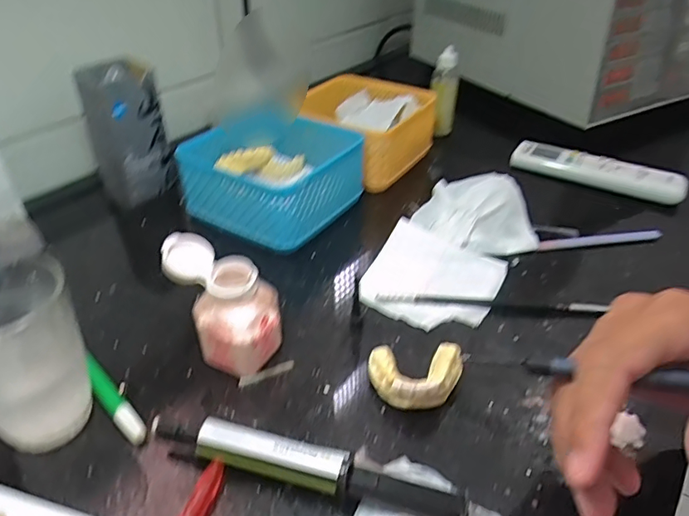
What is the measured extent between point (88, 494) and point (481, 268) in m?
0.308

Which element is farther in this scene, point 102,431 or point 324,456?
point 102,431

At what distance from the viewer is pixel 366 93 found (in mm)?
592

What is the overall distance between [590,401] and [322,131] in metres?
0.376

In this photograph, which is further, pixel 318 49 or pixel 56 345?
pixel 318 49

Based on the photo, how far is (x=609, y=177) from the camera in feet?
1.845

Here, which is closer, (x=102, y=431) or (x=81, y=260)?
(x=102, y=431)

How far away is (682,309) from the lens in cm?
19.7

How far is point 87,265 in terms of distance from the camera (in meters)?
0.428

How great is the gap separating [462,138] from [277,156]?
0.384 metres

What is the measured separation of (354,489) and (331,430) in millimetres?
49

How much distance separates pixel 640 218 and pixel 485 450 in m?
0.321

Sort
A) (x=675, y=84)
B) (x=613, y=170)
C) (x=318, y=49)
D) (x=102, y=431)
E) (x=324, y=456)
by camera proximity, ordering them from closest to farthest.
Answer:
(x=324, y=456) < (x=102, y=431) < (x=613, y=170) < (x=675, y=84) < (x=318, y=49)

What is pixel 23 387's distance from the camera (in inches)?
10.36

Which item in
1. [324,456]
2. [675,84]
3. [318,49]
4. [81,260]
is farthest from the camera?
[318,49]

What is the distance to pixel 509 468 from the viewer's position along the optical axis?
0.278 m

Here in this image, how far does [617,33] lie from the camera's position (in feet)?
1.958

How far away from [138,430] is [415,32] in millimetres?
780

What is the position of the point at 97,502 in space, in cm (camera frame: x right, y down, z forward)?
(-12.6, 12.5, 26.1)

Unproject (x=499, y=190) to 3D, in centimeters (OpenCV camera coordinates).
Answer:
(13.5, -5.9, 44.6)

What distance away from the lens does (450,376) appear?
0.301 meters

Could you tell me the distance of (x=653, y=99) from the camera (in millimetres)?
692

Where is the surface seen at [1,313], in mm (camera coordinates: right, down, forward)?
(-189, 30, 281)
